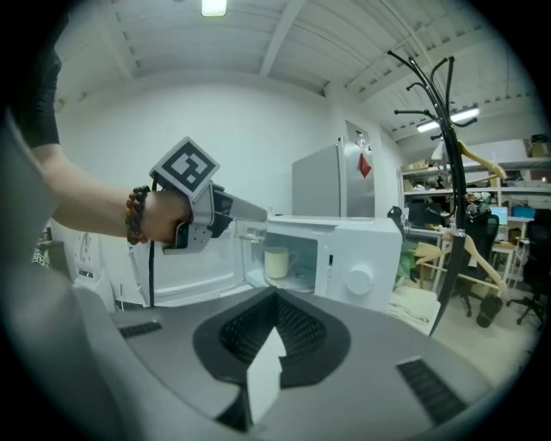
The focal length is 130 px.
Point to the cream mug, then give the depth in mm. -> [276, 262], 407 mm
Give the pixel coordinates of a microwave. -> [356, 251]
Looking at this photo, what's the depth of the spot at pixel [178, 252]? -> Along the camera's viewing axis, the spot at pixel [178, 252] is 158 mm out.
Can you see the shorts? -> No
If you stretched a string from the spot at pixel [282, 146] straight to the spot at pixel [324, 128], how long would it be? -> The 3D distance between the spot at pixel [282, 146] and the spot at pixel [324, 128] comes to 691 mm.
